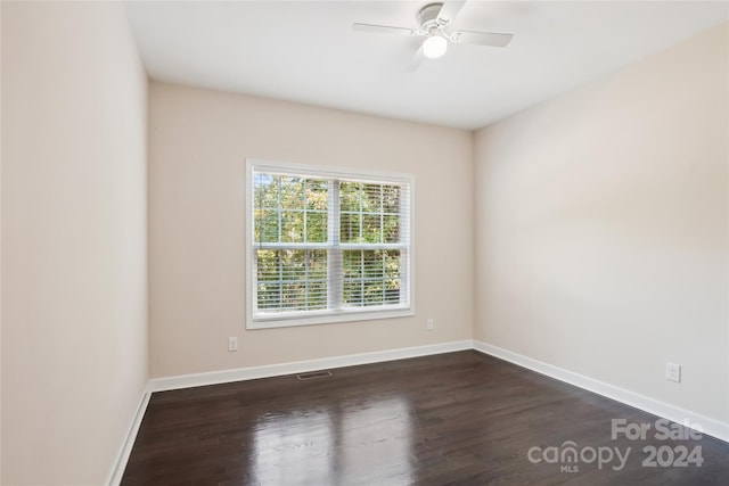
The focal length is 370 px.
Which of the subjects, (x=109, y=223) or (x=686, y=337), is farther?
(x=686, y=337)

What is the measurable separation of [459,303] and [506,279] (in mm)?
662

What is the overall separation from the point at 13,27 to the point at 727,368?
3.77 meters

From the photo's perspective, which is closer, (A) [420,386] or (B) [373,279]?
(A) [420,386]

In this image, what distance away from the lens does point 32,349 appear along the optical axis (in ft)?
3.36

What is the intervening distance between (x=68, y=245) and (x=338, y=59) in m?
2.23

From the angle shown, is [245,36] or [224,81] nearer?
[245,36]

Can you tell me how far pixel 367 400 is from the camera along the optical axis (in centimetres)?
298

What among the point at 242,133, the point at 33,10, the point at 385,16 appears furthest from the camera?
the point at 242,133

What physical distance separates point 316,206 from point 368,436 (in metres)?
2.23

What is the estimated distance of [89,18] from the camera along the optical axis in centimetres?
153

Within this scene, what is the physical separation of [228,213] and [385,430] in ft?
7.50

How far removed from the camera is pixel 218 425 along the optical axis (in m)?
2.55

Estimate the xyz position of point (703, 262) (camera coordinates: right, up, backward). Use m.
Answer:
(2.29, -0.13, -2.47)

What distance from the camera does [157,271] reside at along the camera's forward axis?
317 centimetres

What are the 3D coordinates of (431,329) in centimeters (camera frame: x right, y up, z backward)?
(78, -102, -431)

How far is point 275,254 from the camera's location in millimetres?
3635

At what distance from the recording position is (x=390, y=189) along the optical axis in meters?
4.20

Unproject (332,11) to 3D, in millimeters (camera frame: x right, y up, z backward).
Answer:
(-199, 1414, -2240)

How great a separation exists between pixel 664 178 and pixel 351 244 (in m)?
2.72

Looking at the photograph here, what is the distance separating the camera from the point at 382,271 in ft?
13.6

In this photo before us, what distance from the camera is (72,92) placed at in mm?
1343

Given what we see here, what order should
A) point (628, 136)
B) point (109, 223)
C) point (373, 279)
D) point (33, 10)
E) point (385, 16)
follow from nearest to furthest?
point (33, 10), point (109, 223), point (385, 16), point (628, 136), point (373, 279)
